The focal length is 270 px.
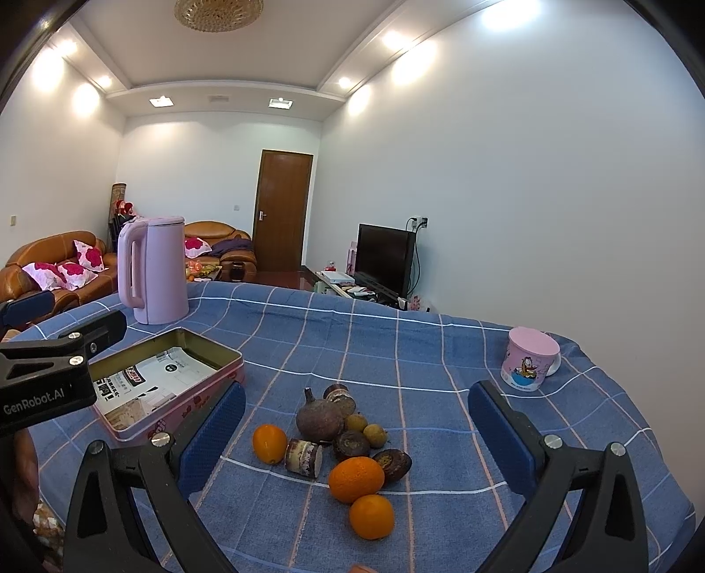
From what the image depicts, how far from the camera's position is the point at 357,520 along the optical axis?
0.155 metres

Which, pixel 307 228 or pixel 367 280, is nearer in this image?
pixel 367 280

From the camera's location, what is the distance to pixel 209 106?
2.948 meters

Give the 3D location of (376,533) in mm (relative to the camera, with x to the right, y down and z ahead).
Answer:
(15, 171, 147)

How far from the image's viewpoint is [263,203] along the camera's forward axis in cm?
401.0

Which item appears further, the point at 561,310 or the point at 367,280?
the point at 367,280

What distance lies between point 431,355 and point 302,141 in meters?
4.580

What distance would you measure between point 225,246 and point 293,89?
2371mm

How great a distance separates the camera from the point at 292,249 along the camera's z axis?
446.2cm

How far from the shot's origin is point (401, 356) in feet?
1.553

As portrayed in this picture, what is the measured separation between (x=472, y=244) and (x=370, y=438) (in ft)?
4.497

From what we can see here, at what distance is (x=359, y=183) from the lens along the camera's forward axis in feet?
8.756

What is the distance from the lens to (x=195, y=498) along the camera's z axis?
0.155 meters

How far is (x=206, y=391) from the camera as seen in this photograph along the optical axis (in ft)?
0.838

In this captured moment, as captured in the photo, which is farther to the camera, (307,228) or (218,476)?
(307,228)

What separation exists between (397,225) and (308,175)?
284.7 centimetres

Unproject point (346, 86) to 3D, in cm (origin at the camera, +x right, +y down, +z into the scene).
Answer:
(-12.0, -280.6, 267.6)

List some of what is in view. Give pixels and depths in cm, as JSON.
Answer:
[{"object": "pink cartoon mug", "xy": [528, 363], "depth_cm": 37.0}, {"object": "tin", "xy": [211, 378], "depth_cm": 26.5}, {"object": "stalk", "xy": [319, 418], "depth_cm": 24.8}]
